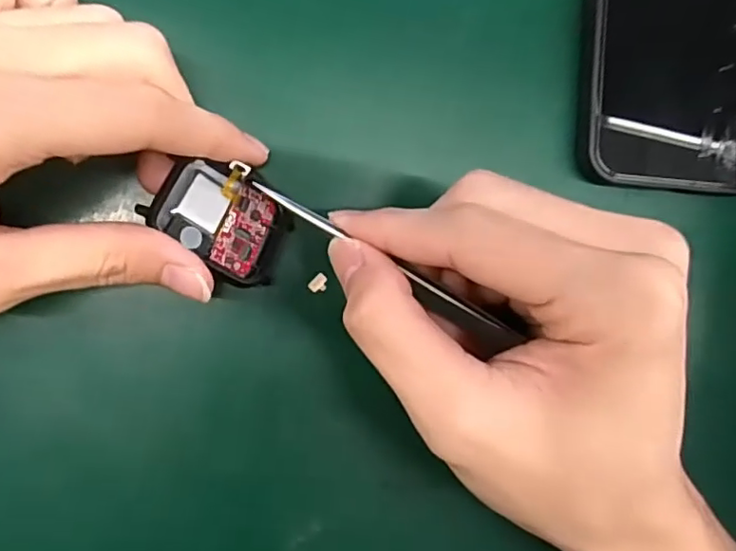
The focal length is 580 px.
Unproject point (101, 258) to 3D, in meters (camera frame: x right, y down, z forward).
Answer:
(-0.077, -0.005, 0.162)

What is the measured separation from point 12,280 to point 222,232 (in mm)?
62

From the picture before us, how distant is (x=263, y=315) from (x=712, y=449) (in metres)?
0.228

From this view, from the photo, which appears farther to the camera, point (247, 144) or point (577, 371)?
point (247, 144)

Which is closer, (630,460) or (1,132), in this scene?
(1,132)

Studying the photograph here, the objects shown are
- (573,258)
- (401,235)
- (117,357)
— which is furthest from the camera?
(117,357)

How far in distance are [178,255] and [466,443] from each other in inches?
3.85

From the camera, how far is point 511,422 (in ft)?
0.529

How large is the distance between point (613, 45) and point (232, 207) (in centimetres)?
15.8

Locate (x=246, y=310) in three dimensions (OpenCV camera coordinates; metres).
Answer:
(-0.046, 0.012, 0.215)

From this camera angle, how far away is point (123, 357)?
0.664 feet

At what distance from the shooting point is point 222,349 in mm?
213

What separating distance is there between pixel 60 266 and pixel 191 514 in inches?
4.56

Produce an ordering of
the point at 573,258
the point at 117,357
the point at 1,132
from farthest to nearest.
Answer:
the point at 117,357 > the point at 573,258 > the point at 1,132

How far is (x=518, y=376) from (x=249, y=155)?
108 millimetres

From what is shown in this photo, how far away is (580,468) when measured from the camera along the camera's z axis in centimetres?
16.2

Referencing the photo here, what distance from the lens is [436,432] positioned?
16.5cm

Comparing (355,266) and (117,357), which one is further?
(117,357)

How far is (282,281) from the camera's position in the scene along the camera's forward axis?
216mm

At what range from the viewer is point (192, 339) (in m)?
0.209

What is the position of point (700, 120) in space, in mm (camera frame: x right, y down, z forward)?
(129, -62, 230)

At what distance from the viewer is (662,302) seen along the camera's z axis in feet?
0.477

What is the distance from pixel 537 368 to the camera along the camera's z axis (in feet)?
0.537
